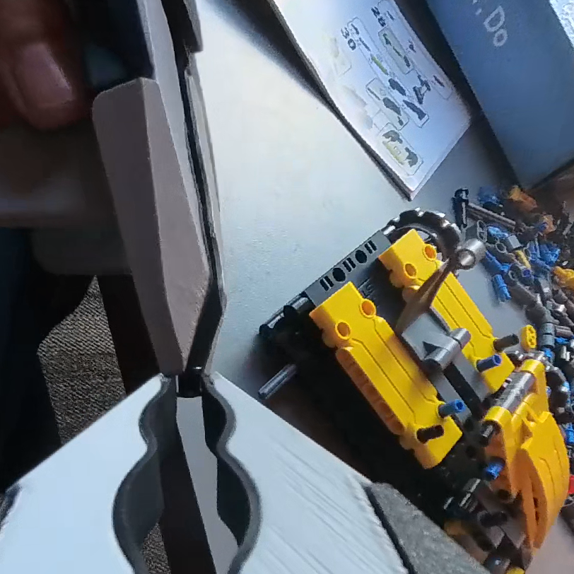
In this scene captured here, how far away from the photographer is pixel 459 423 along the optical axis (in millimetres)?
226

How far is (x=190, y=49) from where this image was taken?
20.6 centimetres

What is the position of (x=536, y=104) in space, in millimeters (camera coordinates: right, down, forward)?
(141, -95, 406)

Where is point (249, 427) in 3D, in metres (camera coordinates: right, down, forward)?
(-0.008, 0.029, 0.110)

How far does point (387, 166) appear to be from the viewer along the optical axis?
344 mm

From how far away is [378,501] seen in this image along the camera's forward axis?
9.2 cm

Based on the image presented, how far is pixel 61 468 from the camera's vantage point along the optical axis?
0.297 feet

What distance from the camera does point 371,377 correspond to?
0.210 m

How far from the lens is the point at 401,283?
0.809ft

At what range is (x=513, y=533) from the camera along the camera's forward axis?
21.6cm

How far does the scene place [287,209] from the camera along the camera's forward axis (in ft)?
0.920
